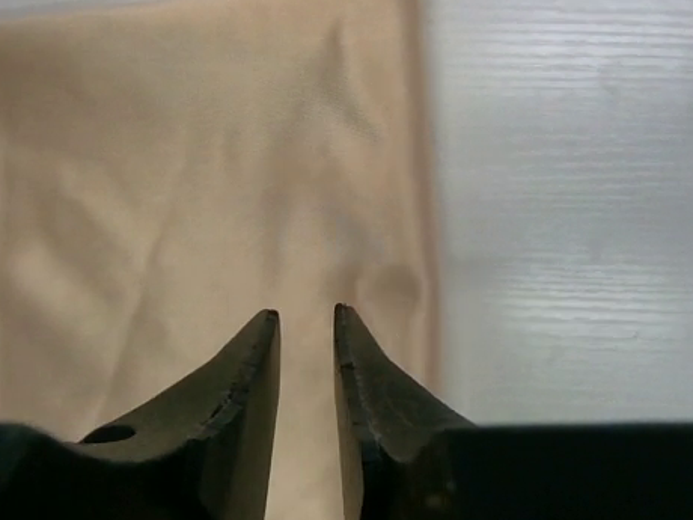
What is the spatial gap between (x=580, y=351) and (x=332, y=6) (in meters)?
0.14

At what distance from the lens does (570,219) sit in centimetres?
19.8

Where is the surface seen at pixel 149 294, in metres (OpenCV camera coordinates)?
(-0.073, 0.013, 0.219)

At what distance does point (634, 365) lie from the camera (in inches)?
8.18

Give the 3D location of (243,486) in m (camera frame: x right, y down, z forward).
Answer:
(-0.015, 0.032, 0.084)

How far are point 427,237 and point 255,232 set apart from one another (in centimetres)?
5.9

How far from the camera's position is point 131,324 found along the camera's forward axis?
223 mm

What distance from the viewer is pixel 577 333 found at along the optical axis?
20.7 centimetres

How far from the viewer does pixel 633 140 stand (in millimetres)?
189

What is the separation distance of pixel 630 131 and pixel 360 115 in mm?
85

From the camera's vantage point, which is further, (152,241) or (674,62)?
(152,241)

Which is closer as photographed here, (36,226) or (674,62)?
(674,62)

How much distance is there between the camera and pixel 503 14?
0.605ft

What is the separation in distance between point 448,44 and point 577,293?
0.306ft

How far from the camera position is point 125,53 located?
7.78 inches

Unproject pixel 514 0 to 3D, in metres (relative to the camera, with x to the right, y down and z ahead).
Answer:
(0.052, -0.080, 0.183)

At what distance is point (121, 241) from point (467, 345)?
131mm

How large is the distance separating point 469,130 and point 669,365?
10.6cm

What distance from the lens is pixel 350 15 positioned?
0.19m

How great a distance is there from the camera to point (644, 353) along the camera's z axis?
0.21 meters

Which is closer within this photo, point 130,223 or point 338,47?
point 338,47
